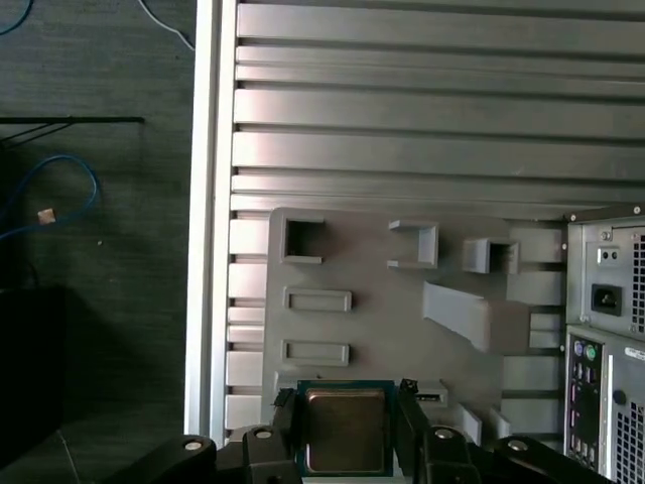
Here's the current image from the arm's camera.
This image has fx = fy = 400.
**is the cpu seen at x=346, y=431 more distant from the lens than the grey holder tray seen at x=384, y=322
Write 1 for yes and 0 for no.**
0

